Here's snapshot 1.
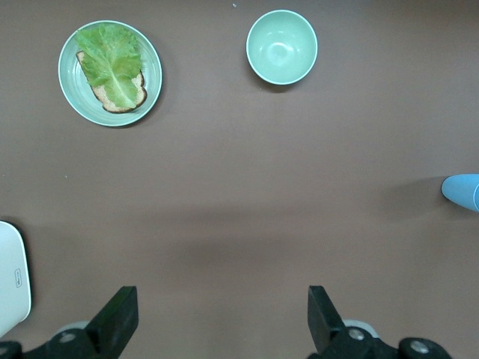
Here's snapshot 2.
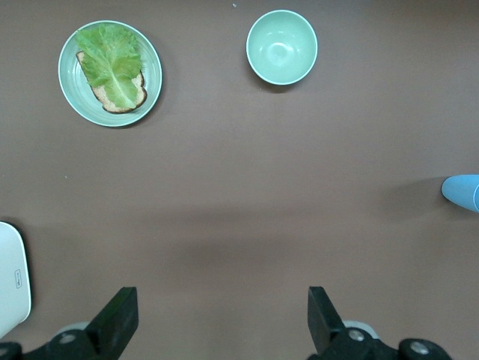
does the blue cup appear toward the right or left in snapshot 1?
right
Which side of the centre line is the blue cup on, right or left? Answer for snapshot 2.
right
